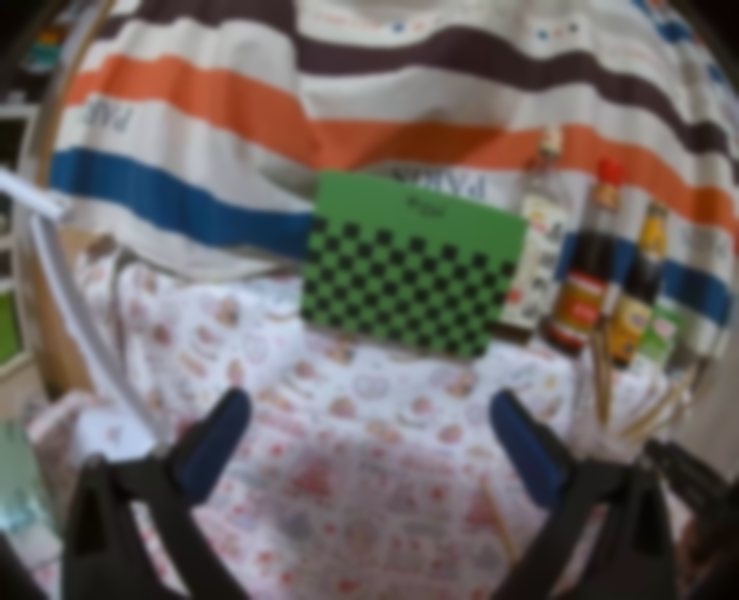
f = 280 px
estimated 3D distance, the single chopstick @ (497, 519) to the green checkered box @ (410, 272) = 0.267 m
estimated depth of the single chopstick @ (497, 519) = 0.211 m
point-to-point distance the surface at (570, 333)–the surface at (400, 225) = 0.253 m
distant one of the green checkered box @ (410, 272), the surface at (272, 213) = the surface at (272, 213)
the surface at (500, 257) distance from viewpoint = 0.211 m
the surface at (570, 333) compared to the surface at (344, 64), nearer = the surface at (344, 64)
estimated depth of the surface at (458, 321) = 0.235 m
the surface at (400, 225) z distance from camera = 0.212 m
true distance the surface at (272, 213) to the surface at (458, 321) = 0.218 m
